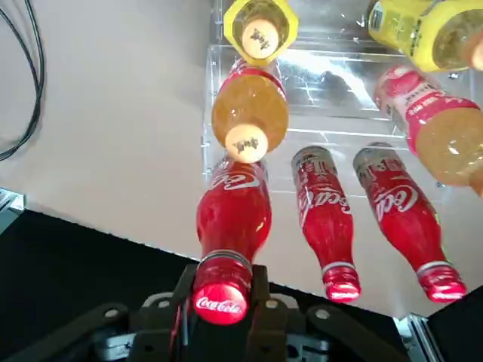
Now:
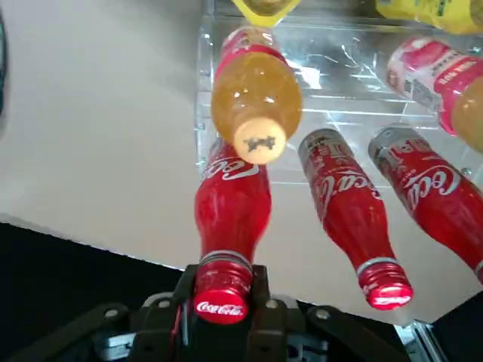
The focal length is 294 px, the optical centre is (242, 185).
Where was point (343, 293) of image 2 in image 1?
hidden
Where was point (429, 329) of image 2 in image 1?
[425, 322]
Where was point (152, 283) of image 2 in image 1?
[166, 269]
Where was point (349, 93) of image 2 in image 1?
[345, 106]
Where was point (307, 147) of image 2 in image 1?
[297, 162]
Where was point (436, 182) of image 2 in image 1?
[397, 200]
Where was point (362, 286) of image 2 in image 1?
[324, 283]
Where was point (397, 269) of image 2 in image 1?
[352, 272]
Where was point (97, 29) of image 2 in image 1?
[120, 49]
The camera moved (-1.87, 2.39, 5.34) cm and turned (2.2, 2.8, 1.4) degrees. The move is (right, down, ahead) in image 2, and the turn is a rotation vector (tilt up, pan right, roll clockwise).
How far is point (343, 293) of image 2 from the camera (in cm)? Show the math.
Match in image 1: hidden, so can't triangulate
Depth by eye: about 75.1 cm
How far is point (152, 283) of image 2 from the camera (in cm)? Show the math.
Match in image 1: (166, 269)
Lens distortion: small
Without the rotation = (166, 269) rotated by (-2.2, -2.8, -1.4) degrees = (152, 285)
Parallax in y = 285 - 283 = 2 px, too small to triangulate
Depth by eye: about 64.9 cm
